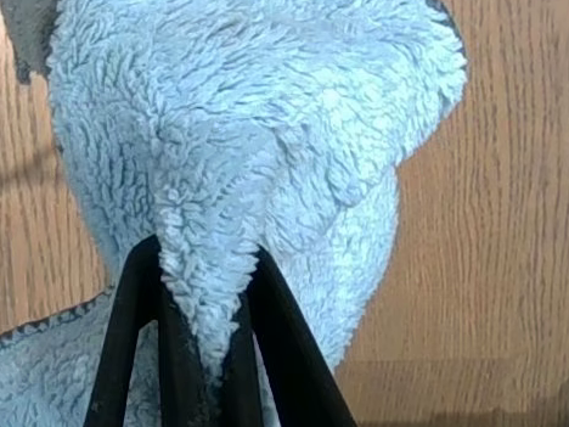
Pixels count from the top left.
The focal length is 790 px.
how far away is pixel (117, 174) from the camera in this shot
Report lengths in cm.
It's roughly 13.1 cm from the lens.

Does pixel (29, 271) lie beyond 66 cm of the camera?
No.

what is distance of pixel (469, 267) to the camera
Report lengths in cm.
52.1 cm.

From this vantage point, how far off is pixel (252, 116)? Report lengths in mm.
Roughly 125 mm from the viewpoint.

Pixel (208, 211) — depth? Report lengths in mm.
The camera is 115 mm from pixel (208, 211).

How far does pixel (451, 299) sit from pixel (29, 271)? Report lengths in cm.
It's about 26.5 cm.

